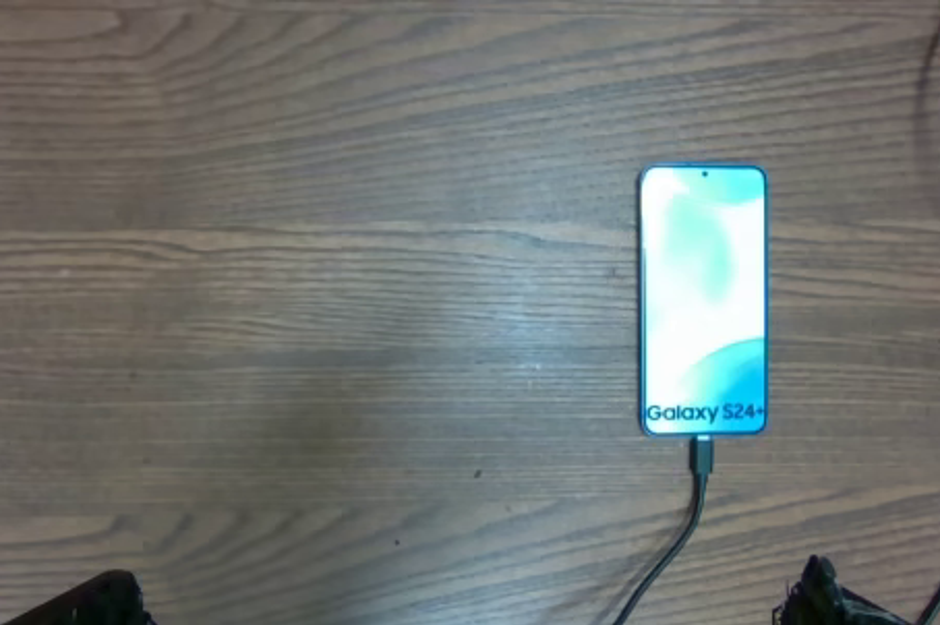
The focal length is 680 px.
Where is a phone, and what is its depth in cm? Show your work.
Pixel: (702, 197)
Opposite edges: (702, 164), (702, 433)
Span in the image = 433 - 164 = 269 px
Physical span: about 15.7 cm
Depth = focal length * physical span / span in the image = 680 * 15.7 / 269 = 39.7 cm
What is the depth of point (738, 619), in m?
0.41
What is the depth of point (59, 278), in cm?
37.6
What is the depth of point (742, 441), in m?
0.41
